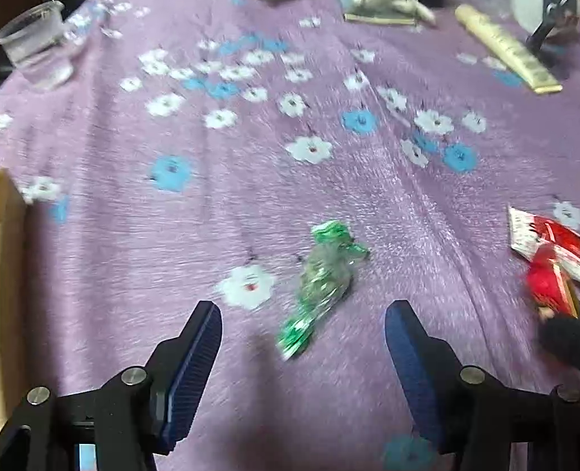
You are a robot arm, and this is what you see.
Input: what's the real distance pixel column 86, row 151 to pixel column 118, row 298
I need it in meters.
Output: Approximately 0.108 m
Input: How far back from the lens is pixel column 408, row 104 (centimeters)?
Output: Approximately 22.9 cm
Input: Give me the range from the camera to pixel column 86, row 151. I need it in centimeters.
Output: Approximately 19.9 cm
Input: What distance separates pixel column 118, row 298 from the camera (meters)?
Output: Approximately 0.157 m
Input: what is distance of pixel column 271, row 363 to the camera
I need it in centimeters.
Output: Approximately 14.6 cm
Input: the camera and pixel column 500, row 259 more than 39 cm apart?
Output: No
